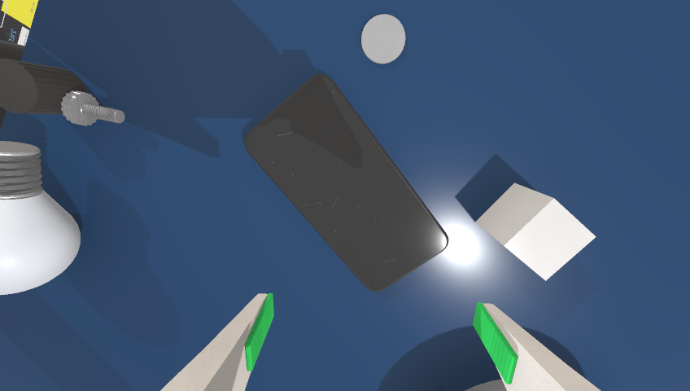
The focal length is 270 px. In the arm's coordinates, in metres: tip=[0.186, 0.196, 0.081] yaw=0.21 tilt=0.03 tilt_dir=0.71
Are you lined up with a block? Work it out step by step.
Block: pixel (535, 229)
Where the gripper would land: (361, 226)
Offset right in the picture ≈ 0.096 m
Offset up in the picture ≈ 0.013 m
Picture right, in the arm's axes = (cos(yaw), sin(yaw)) = (cos(0.21), sin(0.21)) = (0.978, 0.208)
Picture up, in the arm's axes = (-sin(yaw), cos(yaw)) = (-0.208, 0.978)
Move = offset right × picture right + offset up × picture up = 0.096 × (0.978, 0.208) + 0.013 × (-0.208, 0.978) = (0.091, 0.033) m
Goal = tip + move = (0.186, 0.196) + (0.091, 0.033) = (0.277, 0.229) m
Length of the move = √(0.091² + 0.033²) = 0.097 m
Lined up (within 0.02 m)? 0.097 ≥ 0.02, so no
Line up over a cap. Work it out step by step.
Cap: pixel (35, 87)
Where the gripper would land: (361, 226)
Offset right in the picture ≈ -0.173 m
Offset up in the picture ≈ 0.080 m
Picture right, in the arm's axes = (cos(yaw), sin(yaw)) = (cos(0.21), sin(0.21)) = (0.978, 0.208)
Picture up, in the arm's axes = (-sin(yaw), cos(yaw)) = (-0.208, 0.978)
Move = offset right × picture right + offset up × picture up = -0.173 × (0.978, 0.208) + 0.080 × (-0.208, 0.978) = (-0.186, 0.042) m
Goal = tip + move = (0.186, 0.196) + (-0.186, 0.042) = (0.000, 0.238) m
Length of the move = √((-0.186)² + 0.042²) = 0.191 m
Lined up to begin with (within 0.02 m)? 0.191 ≥ 0.02, so no
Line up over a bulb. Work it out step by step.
Bulb: pixel (31, 223)
Where the gripper would land: (361, 226)
Offset right in the picture ≈ -0.187 m
Offset up in the picture ≈ 0.007 m
Picture right, in the arm's axes = (cos(yaw), sin(yaw)) = (cos(0.21), sin(0.21)) = (0.978, 0.208)
Picture up, in the arm's axes = (-sin(yaw), cos(yaw)) = (-0.208, 0.978)
Move = offset right × picture right + offset up × picture up = -0.187 × (0.978, 0.208) + 0.007 × (-0.208, 0.978) = (-0.184, -0.032) m
Goal = tip + move = (0.186, 0.196) + (-0.184, -0.032) = (0.002, 0.164) m
Length of the move = √((-0.184)² + (-0.032)²) = 0.187 m
Lined up to begin with (within 0.02 m)? 0.187 ≥ 0.02, so no
